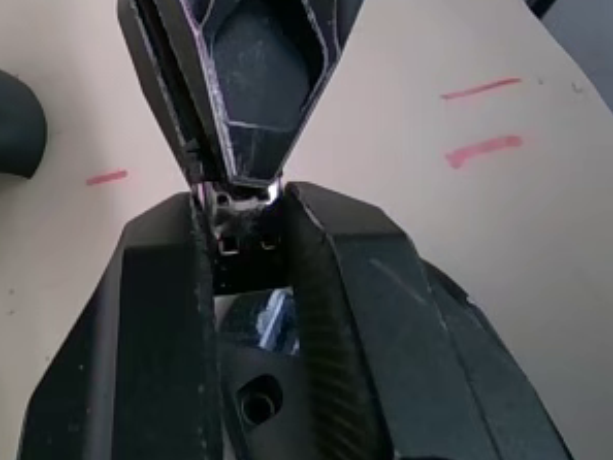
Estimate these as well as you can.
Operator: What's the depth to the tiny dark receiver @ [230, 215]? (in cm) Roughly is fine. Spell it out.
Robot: ten centimetres
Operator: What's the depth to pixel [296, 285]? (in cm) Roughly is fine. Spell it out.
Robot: nine centimetres
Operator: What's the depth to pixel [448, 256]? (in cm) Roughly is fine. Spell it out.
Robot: twenty-one centimetres
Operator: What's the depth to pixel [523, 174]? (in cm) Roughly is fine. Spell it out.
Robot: twenty-two centimetres
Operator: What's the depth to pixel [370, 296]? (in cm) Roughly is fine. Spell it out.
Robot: seven centimetres
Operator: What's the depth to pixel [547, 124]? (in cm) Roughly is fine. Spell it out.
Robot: twenty-three centimetres
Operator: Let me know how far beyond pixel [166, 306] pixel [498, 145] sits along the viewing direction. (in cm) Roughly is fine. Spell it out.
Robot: sixteen centimetres
